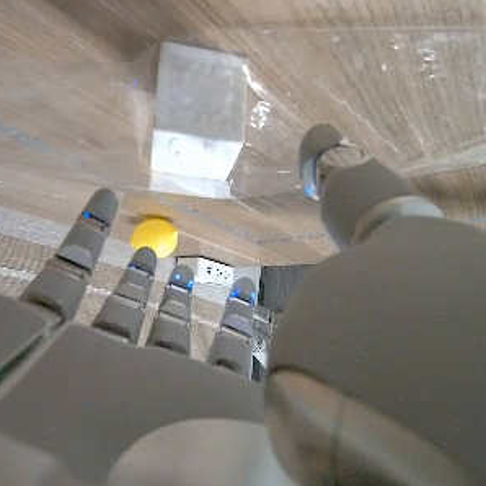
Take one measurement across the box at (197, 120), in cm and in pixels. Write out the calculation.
Physical size ≈ 5.4 cm
Opposite edges: (153, 117), (243, 124)
Apparent size = √((243 − 153)² + (124 − 117)²) = 90 px
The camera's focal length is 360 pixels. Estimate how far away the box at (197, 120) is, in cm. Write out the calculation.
Depth = focal length × physical size ÷ apparent size = 360 × 5.4 ÷ 90 = 21.6 cm
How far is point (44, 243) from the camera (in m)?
0.63
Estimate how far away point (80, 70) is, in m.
0.23
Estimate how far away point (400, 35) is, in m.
0.19
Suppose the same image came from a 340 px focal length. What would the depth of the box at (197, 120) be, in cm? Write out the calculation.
Depth = focal length × physical size ÷ apparent size = 340 × 5.4 ÷ 90 = 20.4 cm
